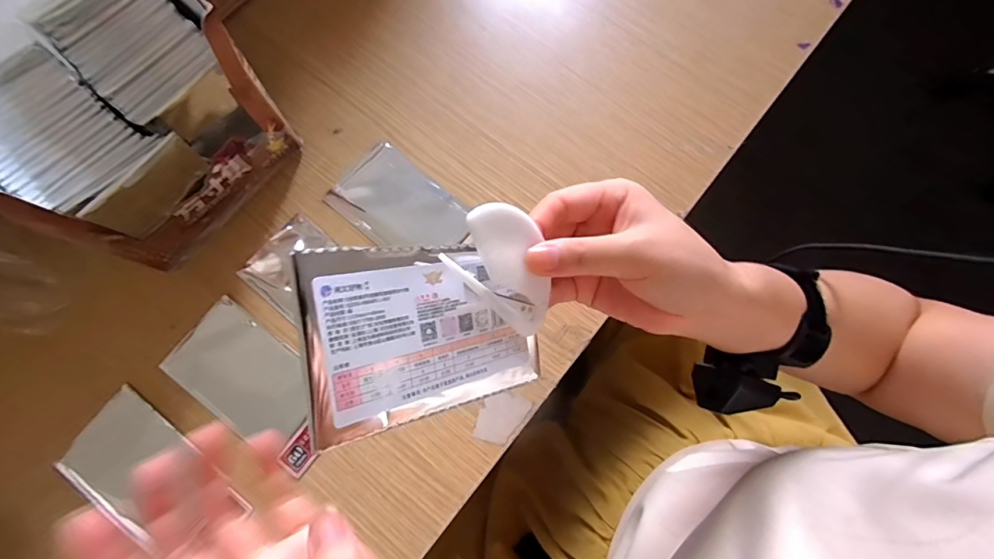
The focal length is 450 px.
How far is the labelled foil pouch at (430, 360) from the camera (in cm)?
19.5
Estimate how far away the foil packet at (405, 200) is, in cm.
39.1
